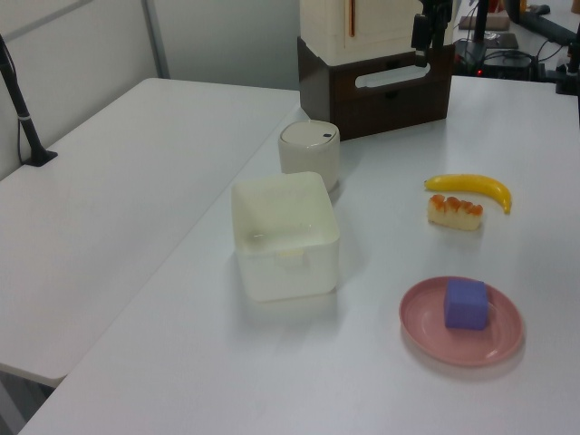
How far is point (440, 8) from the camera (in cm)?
103.3
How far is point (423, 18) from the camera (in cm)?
98.6
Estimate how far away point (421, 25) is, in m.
0.993
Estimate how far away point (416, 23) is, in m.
0.996
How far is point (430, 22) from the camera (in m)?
1.014
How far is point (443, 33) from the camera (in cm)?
109.7
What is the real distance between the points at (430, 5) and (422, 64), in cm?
10.7
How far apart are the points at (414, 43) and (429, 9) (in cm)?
6.3
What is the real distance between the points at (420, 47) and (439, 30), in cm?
11.9
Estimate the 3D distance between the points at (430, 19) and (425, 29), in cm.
3.1
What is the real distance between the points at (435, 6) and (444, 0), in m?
0.020
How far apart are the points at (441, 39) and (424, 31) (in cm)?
13.0
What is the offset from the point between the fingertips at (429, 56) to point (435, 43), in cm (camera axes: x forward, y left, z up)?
2.3, -1.9, 3.4
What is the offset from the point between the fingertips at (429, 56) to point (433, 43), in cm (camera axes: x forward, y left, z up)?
2.5, -1.5, 3.5
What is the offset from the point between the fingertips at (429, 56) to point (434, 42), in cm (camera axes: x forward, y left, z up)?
2.3, -1.7, 3.6
